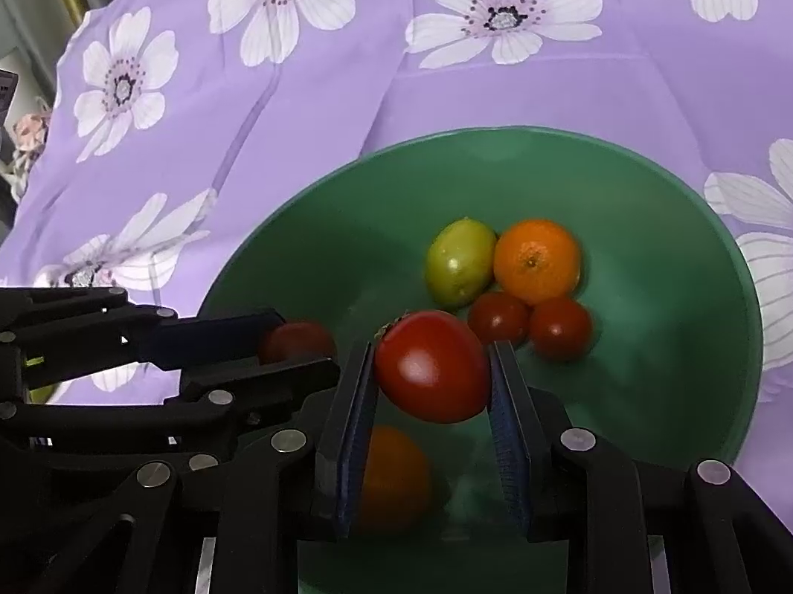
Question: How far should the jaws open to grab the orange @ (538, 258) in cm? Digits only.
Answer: 4.2

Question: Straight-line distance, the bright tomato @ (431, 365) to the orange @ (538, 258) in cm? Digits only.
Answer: 11.5

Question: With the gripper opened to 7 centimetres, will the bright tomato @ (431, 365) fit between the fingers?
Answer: yes

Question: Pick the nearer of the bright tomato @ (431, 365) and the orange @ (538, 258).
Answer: bright tomato

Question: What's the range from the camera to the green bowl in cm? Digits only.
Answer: 16.6

